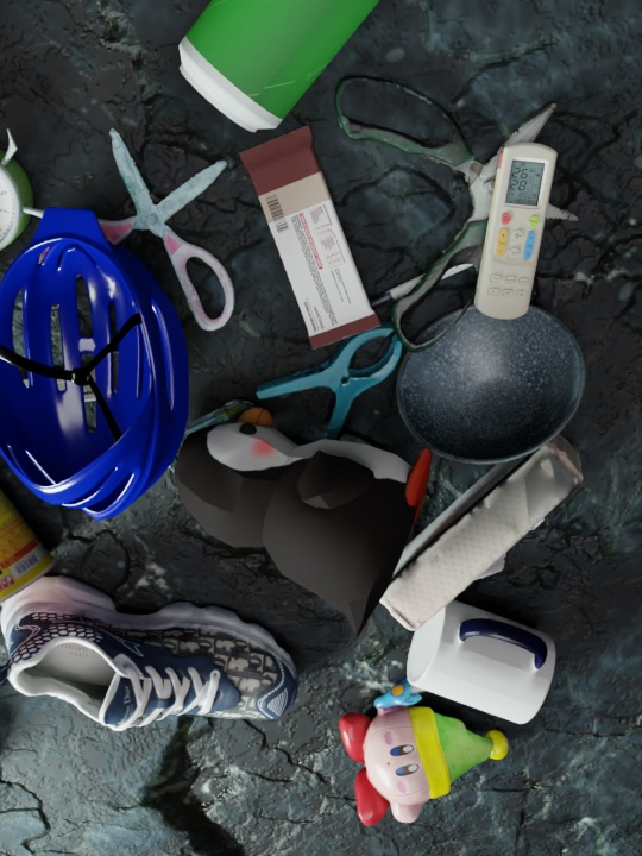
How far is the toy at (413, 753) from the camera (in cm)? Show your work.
Opposite edges: (362, 824), (497, 730)
True span ≈ 14.5 cm
Span in the image = √((497 - 362)² + (824 - 730)²) = 165 px
Focal length ≈ 1090 px
Depth = focal length × true span / span in the image = 1090 × 14.5 / 165 = 95.8 cm
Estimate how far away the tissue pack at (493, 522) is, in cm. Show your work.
Opposite edges: (390, 615), (571, 445)
True span ≈ 19.6 cm
Span in the image = √((571 - 390)² + (615 - 445)²) = 248 px
Depth = focal length × true span / span in the image = 1090 × 19.6 / 248 = 86.1 cm
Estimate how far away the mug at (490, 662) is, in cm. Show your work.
Opposite edges: (412, 637), (551, 685)
True span ≈ 12.0 cm
Span in the image = √((551 - 412)² + (685 - 637)²) = 147 px
Depth = focal length × true span / span in the image = 1090 × 12.0 / 147 = 89.0 cm
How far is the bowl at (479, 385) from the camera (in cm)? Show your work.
Opposite edges: (395, 385), (584, 385)
True span ≈ 14.3 cm
Span in the image = 584 - 395 = 189 px
Depth = focal length × true span / span in the image = 1090 × 14.3 / 189 = 82.5 cm
